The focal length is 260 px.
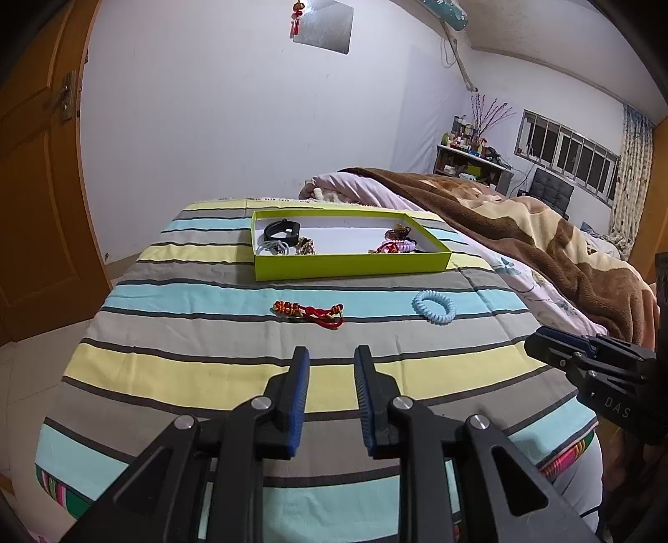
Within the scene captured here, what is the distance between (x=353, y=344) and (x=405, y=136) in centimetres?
209.3

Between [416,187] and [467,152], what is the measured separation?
1907 mm

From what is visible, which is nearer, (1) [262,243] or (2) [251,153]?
(1) [262,243]

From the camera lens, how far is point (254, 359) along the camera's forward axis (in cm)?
20.5

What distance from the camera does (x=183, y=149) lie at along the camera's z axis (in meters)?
0.955

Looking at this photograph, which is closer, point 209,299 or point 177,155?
point 209,299

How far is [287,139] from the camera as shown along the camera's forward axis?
126.3 cm

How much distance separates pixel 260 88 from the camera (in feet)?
3.240

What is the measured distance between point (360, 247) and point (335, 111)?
1.381 meters

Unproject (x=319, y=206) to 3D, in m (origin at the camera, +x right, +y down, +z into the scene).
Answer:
(-0.022, -0.166, 0.512)

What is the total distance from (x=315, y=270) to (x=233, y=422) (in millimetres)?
243

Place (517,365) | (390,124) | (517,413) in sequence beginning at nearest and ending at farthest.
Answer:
1. (517,413)
2. (517,365)
3. (390,124)

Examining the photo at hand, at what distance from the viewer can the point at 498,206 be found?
0.764 metres

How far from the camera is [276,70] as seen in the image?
96.3 centimetres

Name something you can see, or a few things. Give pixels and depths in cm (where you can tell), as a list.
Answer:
- striped bedspread (208, 367): 19.0 cm
- black band (283, 228)
- shallow lime-green cardboard tray (350, 266): 31.0 cm

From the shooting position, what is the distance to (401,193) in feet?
2.487

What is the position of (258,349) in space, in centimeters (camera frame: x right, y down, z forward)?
(-6.3, 5.4, 21.4)

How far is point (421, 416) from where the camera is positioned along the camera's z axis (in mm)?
69
